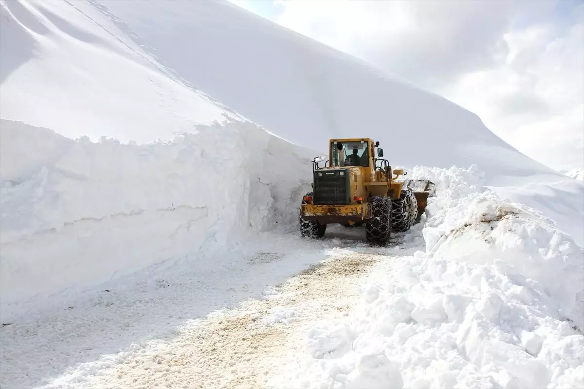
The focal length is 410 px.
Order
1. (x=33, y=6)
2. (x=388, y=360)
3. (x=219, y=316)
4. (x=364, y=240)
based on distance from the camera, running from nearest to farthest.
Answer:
1. (x=388, y=360)
2. (x=219, y=316)
3. (x=364, y=240)
4. (x=33, y=6)

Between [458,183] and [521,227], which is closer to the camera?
[521,227]

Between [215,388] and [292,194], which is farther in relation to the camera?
[292,194]

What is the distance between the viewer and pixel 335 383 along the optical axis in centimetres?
293

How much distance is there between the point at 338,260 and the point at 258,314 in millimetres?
2990

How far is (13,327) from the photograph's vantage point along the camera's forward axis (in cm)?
438

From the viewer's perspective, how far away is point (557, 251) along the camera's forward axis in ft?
15.1

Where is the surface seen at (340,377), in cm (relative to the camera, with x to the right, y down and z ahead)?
(36, 135, 300)

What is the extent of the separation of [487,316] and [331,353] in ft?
4.32

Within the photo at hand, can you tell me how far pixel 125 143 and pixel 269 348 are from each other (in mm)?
4445

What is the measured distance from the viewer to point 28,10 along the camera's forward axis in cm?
1115

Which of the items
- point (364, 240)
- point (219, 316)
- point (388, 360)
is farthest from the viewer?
point (364, 240)

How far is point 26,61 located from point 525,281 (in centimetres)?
943

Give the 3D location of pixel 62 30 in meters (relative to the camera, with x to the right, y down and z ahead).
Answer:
(-6.72, -4.80, 11.88)

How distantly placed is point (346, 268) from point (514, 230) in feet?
8.84

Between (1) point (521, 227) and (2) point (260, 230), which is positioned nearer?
(1) point (521, 227)

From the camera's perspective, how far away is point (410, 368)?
292 centimetres

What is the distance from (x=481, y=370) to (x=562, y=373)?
0.52 metres

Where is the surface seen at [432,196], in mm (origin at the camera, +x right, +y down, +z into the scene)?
(4084, 63, 11789)

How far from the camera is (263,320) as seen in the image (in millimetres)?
4566

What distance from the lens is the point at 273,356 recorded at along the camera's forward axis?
372cm

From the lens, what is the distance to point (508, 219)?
5.41 meters

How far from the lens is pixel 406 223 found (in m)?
10.1
